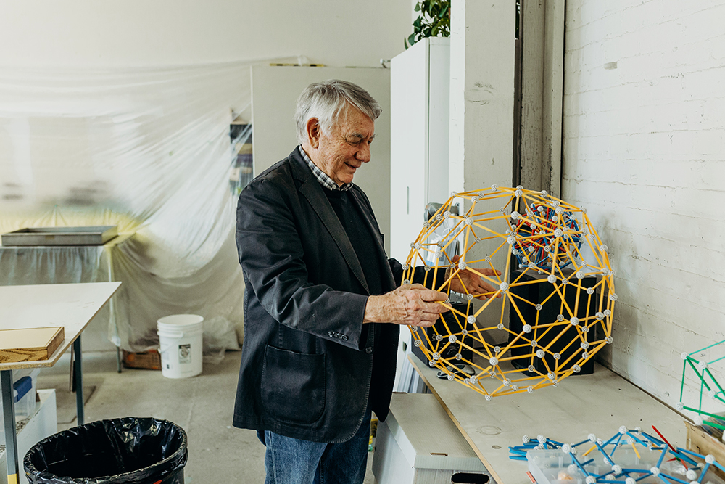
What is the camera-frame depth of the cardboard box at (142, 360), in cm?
427.7
